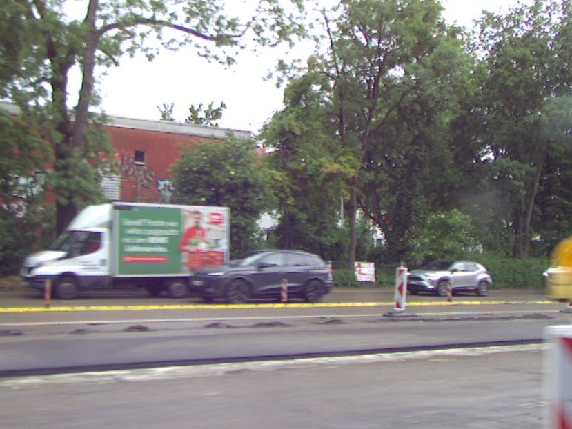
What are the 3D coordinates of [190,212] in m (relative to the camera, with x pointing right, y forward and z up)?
(-3.19, 22.27, 0.05)

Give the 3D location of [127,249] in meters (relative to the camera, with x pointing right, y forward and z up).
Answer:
(-4.87, 20.53, -1.02)

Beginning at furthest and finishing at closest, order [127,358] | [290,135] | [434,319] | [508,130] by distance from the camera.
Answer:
[508,130], [290,135], [434,319], [127,358]

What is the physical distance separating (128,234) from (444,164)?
70.2 feet

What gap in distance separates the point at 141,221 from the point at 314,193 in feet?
38.7

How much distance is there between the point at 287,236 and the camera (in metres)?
31.2

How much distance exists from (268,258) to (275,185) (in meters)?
8.90

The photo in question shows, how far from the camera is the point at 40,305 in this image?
51.3 feet

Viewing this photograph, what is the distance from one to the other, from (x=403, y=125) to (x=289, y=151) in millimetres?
6634

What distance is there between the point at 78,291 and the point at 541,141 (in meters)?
27.9

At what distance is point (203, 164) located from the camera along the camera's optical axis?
2670 cm

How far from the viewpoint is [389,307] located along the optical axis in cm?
1820

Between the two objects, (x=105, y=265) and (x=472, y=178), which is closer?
(x=105, y=265)

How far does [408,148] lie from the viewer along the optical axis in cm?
3530

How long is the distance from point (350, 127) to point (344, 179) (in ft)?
9.14

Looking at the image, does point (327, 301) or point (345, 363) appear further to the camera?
point (327, 301)

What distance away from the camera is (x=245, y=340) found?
11.2 meters

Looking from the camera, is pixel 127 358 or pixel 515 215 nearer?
pixel 127 358

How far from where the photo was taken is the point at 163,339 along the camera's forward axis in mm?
10760

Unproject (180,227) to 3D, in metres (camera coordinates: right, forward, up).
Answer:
(-3.46, 22.01, -0.41)

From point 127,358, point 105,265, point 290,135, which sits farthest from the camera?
point 290,135

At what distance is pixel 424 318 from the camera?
625 inches

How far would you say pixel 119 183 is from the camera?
3265cm
